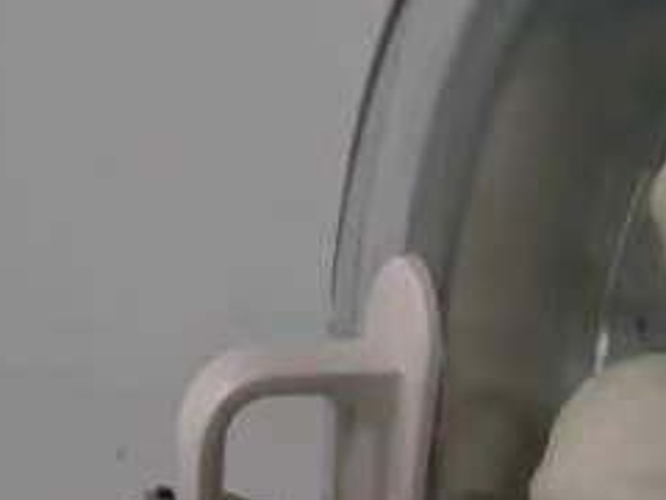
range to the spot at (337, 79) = 50 centimeters
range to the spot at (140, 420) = 49 centimeters
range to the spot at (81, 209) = 48 centimeters
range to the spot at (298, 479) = 52 centimeters
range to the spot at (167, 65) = 48 centimeters
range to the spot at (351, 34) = 50 centimeters
